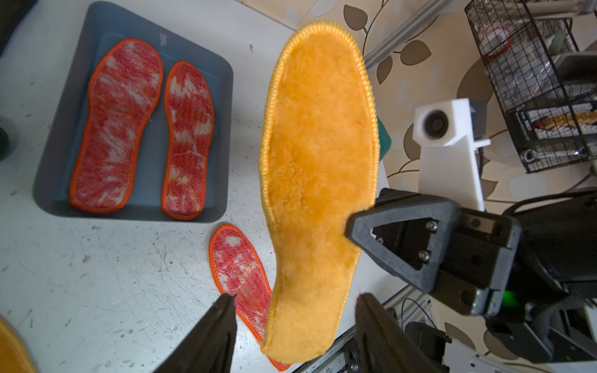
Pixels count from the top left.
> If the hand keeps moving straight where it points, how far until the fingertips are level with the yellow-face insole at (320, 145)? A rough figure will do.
6 cm
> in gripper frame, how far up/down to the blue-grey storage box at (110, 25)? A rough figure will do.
up: 14 cm
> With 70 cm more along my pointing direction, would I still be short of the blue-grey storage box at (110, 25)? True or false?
false
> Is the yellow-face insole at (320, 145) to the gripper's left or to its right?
right
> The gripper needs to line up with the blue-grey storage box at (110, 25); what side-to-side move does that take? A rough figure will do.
left: 26 cm
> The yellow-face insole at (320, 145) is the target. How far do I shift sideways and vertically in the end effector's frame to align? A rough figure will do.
right: 1 cm, up: 5 cm
